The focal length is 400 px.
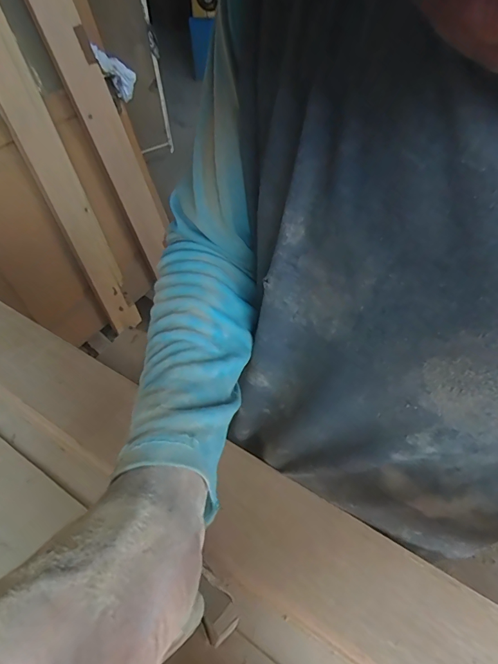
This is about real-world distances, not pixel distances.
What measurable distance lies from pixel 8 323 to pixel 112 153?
1251 mm

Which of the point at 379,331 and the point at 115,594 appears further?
the point at 379,331

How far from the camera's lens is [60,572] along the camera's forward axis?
0.147m

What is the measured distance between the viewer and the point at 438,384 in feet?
0.714

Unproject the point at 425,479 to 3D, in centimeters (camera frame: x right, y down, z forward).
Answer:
(12.8, 10.7, 29.0)

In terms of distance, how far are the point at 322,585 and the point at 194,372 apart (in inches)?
9.70

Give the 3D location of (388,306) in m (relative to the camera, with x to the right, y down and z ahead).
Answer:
(0.073, -0.013, 0.209)

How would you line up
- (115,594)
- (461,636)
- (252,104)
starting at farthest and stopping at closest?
(461,636)
(252,104)
(115,594)

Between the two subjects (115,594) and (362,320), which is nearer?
(115,594)

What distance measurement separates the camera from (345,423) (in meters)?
0.295

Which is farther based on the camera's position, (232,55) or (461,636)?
(461,636)

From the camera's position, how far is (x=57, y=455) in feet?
1.518

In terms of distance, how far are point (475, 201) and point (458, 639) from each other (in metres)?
0.368

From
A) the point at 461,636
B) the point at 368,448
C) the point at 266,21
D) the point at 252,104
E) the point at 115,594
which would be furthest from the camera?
the point at 461,636

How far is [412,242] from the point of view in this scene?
178 millimetres

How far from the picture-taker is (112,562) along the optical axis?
0.492 ft

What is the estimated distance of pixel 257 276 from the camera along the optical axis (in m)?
0.318

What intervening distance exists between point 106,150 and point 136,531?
1.698m

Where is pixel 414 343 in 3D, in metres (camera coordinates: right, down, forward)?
(0.088, 0.006, 0.212)

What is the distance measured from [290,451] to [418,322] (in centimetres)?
21.8

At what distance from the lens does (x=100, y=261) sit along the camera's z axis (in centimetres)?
170.2

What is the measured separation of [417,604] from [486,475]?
17.7 cm

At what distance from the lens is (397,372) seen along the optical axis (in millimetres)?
232
